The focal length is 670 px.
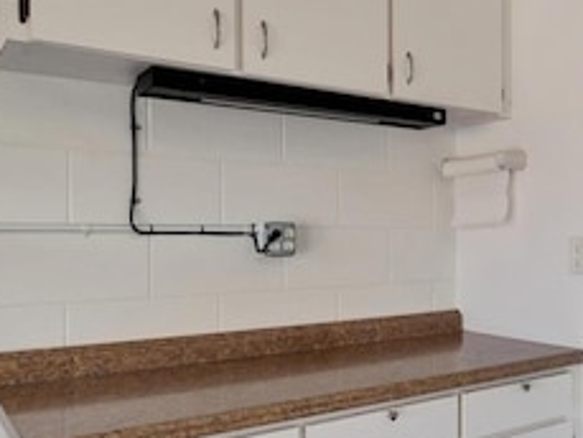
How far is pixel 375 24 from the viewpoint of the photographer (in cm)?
209

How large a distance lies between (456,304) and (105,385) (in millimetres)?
1345

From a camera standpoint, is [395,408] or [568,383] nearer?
[395,408]

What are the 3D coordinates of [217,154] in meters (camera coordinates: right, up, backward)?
(-0.20, 0.20, -2.26)

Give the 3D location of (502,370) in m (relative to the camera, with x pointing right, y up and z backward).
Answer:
(0.62, -0.44, -1.86)

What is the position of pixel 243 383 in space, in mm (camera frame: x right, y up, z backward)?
(-107, -437, -1843)

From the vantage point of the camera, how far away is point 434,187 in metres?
2.61

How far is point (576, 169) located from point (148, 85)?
1.33m

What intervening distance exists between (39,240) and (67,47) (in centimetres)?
56

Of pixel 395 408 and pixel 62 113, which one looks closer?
pixel 395 408

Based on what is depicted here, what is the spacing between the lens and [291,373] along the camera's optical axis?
1946 mm

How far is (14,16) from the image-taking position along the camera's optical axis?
1.71 meters

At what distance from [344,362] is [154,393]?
1.86ft

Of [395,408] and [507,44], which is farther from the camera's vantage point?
[507,44]

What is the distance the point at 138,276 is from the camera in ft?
7.03

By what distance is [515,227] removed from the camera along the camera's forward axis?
93.0 inches

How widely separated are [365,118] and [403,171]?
1.21 feet

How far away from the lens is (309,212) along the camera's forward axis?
2.39 metres

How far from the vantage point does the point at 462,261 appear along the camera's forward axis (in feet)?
8.62

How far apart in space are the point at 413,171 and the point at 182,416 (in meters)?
1.41

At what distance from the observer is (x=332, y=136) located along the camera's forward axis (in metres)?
2.43
